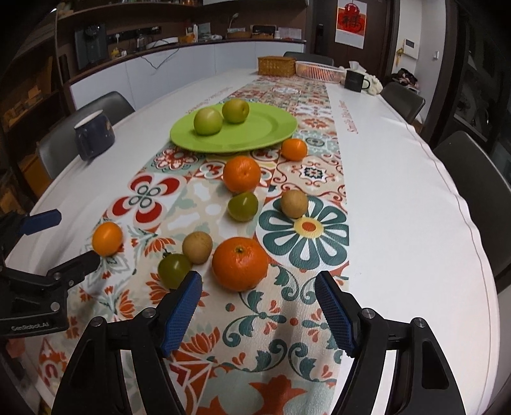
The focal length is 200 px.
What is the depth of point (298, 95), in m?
0.502
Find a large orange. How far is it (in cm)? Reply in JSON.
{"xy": [240, 263], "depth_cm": 13.0}
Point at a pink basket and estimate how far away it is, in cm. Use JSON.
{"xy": [316, 71], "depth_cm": 68.6}
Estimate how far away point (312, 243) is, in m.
0.177
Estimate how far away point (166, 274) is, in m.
0.134
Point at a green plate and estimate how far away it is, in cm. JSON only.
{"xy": [255, 134], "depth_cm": 29.9}
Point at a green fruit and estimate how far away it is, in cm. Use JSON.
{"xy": [174, 270], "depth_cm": 13.5}
